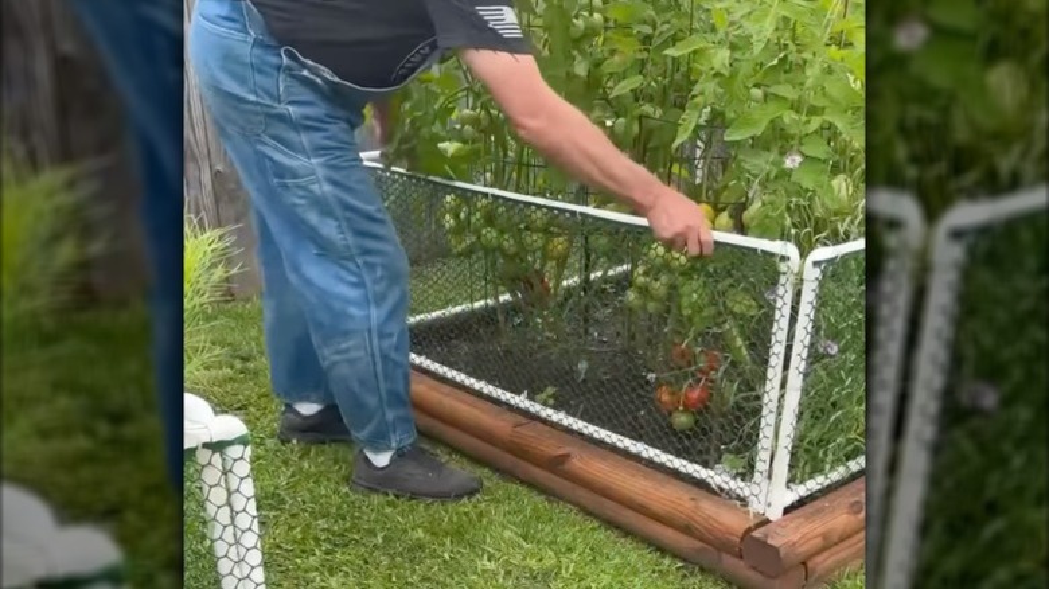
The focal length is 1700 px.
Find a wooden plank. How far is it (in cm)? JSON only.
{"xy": [589, 467], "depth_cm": 399.0}
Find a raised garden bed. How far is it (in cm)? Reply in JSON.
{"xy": [643, 336], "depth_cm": 406.1}
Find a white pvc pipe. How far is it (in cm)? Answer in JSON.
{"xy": [595, 213], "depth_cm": 373.7}
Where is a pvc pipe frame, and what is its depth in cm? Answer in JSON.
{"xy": [765, 467], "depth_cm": 413.2}
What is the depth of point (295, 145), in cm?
335.4
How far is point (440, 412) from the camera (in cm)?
376.6
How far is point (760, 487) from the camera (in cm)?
414.1
